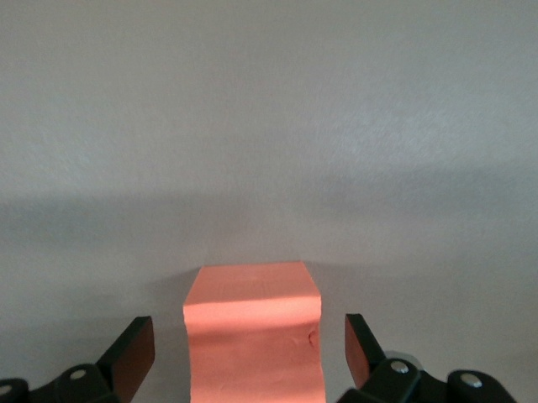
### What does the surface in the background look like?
Plain, smooth and grey

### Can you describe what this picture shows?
An orange block sits between the two black fingers of your gripper, against a plain grey surface.

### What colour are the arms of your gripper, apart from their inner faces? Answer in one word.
Black

